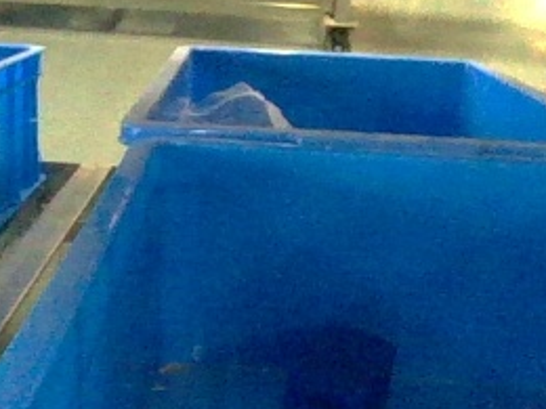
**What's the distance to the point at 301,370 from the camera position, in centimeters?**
about 49.8cm

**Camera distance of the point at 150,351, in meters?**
about 0.509m

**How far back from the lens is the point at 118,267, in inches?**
about 15.5in

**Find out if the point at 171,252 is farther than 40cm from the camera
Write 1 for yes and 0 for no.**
1

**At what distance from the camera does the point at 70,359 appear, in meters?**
about 0.290m

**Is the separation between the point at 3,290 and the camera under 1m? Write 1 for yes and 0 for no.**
1

